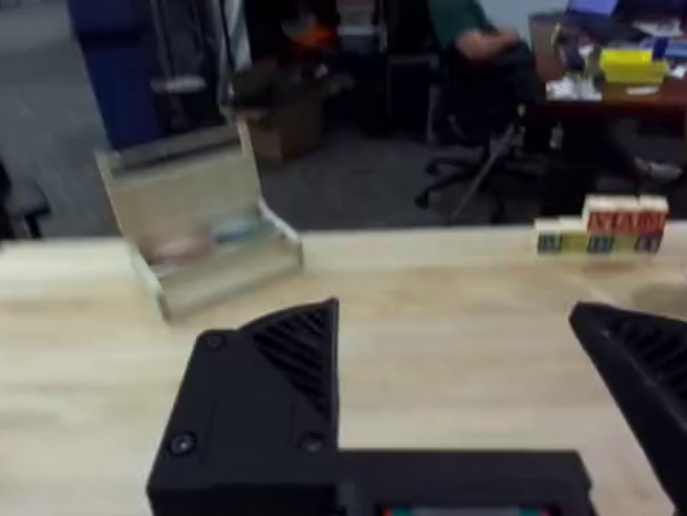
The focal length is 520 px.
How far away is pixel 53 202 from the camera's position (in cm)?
272.6

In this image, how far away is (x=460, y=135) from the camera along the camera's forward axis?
2399mm

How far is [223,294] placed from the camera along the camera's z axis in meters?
0.62

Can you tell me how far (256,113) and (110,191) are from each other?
2.47 metres

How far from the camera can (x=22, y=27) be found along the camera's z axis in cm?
529.3

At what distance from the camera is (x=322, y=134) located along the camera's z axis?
11.425ft

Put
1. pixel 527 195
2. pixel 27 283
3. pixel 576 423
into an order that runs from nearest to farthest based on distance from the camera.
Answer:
pixel 576 423 < pixel 27 283 < pixel 527 195

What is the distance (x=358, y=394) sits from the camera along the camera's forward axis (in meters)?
0.49

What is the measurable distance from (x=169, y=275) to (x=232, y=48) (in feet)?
10.65

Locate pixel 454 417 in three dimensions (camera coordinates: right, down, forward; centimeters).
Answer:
(9.8, 14.1, 46.0)

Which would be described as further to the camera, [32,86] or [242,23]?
[32,86]

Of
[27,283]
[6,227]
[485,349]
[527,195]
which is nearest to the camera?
[485,349]

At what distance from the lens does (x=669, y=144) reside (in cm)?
302.3

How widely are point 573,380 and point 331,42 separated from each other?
334.5 cm

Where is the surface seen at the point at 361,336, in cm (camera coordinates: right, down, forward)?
(1.9, 8.3, 55.3)

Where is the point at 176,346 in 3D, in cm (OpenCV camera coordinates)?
(-17.7, 9.4, 55.3)

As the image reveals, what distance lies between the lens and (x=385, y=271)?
652 millimetres

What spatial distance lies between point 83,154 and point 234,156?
9.940 feet

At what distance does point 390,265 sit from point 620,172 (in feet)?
7.76

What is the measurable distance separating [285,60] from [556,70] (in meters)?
2.12

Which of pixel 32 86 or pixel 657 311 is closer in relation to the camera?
pixel 657 311

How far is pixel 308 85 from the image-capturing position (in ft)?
10.40

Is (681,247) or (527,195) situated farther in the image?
(527,195)
